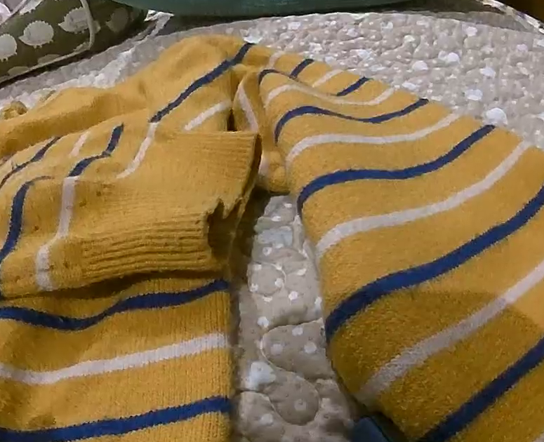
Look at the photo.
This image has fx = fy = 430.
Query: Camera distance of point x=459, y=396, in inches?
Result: 4.0 inches.
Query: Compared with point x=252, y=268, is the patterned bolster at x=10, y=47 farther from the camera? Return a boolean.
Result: True
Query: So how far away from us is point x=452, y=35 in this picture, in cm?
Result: 30.9 centimetres.
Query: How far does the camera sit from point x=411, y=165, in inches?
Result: 6.5 inches.
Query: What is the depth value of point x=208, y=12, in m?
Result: 0.428 metres.
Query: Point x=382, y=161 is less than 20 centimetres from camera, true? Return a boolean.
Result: True
